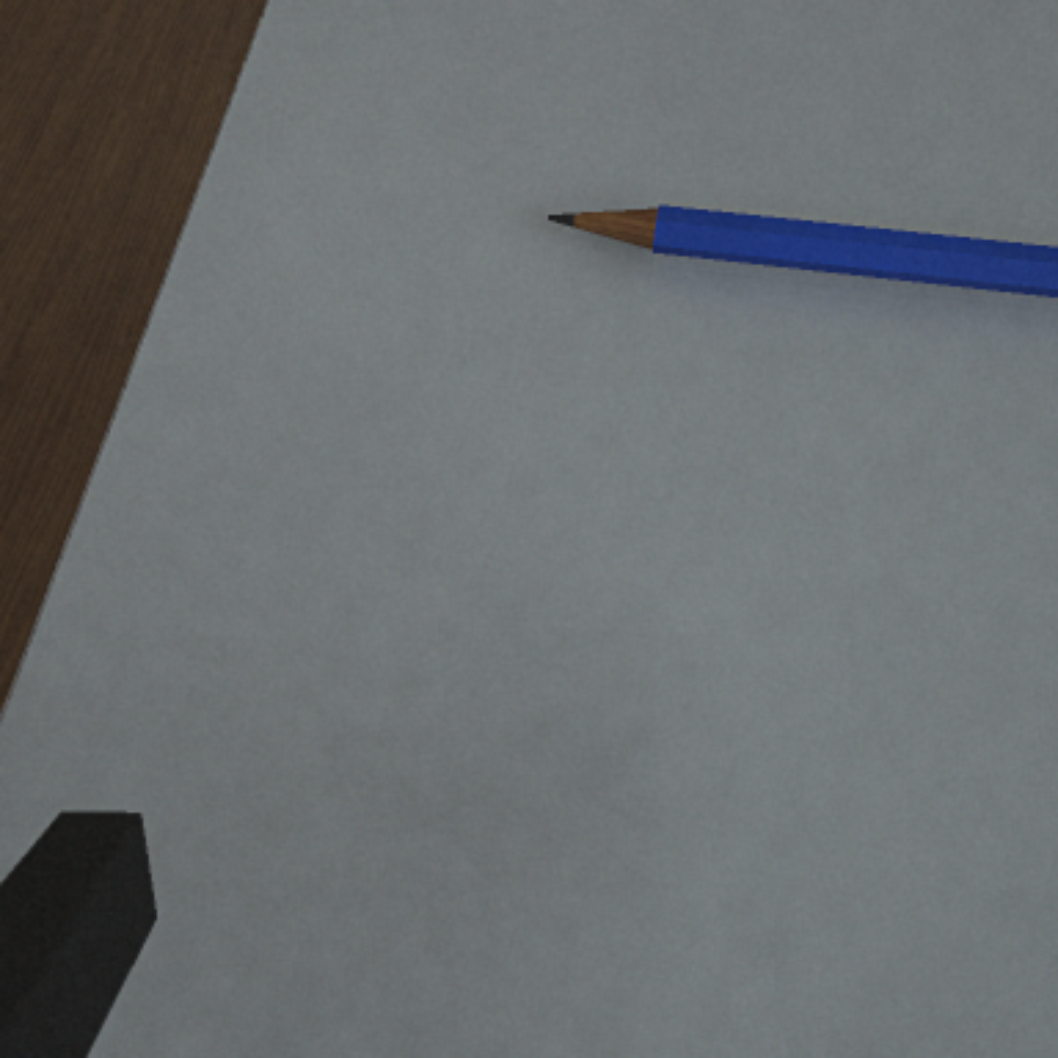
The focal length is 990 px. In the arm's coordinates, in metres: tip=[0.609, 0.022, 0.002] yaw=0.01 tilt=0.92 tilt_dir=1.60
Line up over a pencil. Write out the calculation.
Pencil: pixel (916, 257)
Going straight down, the gripper lands at: (605, 953)
Offset right in the picture: about 0.066 m
Offset up in the picture: about 0.131 m
Picture right, in the arm's axes = (cos(yaw), sin(yaw)) = (cos(0.01), sin(0.01)) = (1.000, 0.010)
Picture up, in the arm's axes = (-sin(yaw), cos(yaw)) = (-0.010, 1.000)
Move = offset right * picture right + offset up * picture up = 0.066 * (1.000, 0.010) + 0.131 * (-0.010, 1.000) = (0.065, 0.132) m
Goal = tip + move = (0.609, 0.022) + (0.065, 0.132) = (0.674, 0.154) m
Length of the move = sqrt(0.065^2 + 0.132^2) = 0.147 m
Lined up before the move (within 0.02 m)? 0.147 >= 0.02, so no
